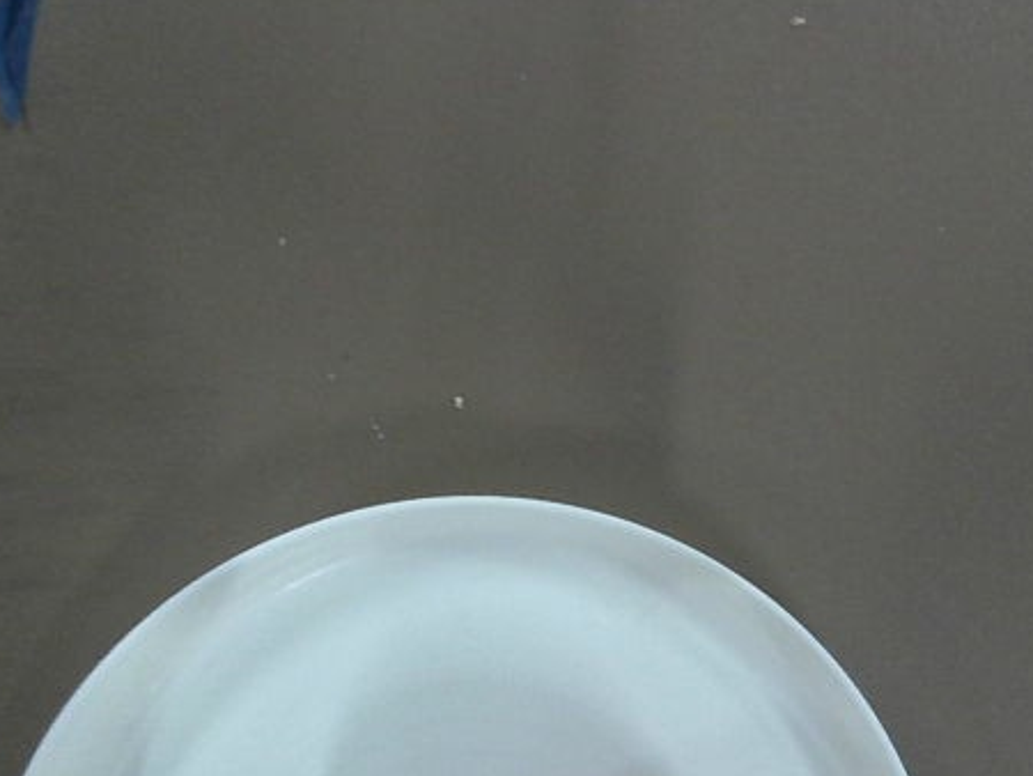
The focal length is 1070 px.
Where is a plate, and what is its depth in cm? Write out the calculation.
Location: (269, 738)
Endpoints: (56, 719), (878, 719)
Size in pixels = 878 - 56 = 822 px
Real size ≈ 15.5 cm
Depth = focal length · real size / size in pixels = 1070 · 15.5 / 822 = 20.2 cm
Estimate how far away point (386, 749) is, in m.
0.218
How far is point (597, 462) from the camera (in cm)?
22.3
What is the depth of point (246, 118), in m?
0.221
